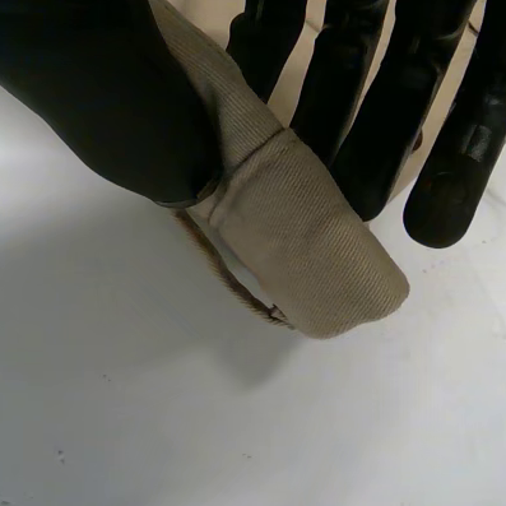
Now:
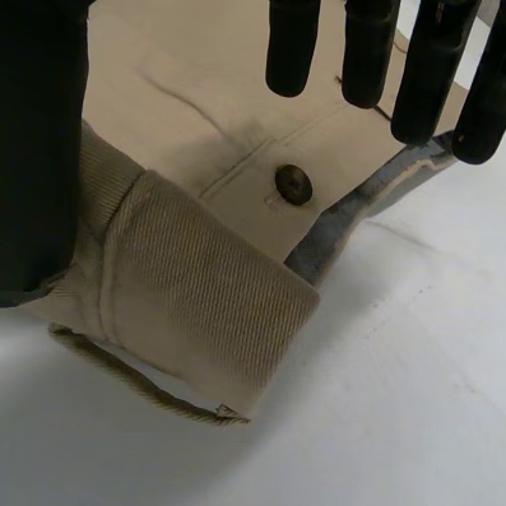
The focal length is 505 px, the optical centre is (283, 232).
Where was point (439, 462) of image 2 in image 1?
[461, 391]
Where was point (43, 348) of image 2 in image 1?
[154, 216]
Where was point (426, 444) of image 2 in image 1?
[453, 374]
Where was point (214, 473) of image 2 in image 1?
[273, 348]
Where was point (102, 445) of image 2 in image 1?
[190, 304]
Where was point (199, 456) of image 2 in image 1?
[263, 332]
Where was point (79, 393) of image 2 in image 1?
[177, 259]
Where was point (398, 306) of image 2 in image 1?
[459, 250]
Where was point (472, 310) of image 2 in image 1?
out of view
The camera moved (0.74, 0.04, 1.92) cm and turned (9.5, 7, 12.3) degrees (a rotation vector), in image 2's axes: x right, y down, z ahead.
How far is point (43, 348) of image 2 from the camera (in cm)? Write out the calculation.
Same point in image 1: (154, 216)
Lens distortion: small
With the camera's turn undone = (154, 216) rotated by (-9.5, -7, -12.3) degrees = (93, 337)
Disparity in x = 93 - 43 = 50 px
Pixels from centre = 93 - 283 = -190 px
Depth = (focal length * move right - pixels from centre * move ahead) / disparity = (505 * 0.74 - (-190) * 1.92) / 50 = (373.7 - (-364.8)) / 50 = 738.5 / 50 = 14.8 cm
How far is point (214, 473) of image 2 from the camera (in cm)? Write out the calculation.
Same point in image 1: (273, 348)
Lens distortion: small
With the camera's turn undone = (273, 348) rotated by (-9.5, -7, -12.3) degrees = (245, 447)
Disparity in x = 245 - 214 = 31 px
Pixels from centre = 245 - 283 = -38 px
Depth = (focal length * move right - pixels from centre * move ahead) / disparity = (505 * 0.74 - (-38) * 1.92) / 31 = (373.7 - (-72.96)) / 31 = 446.66 / 31 = 14.4 cm
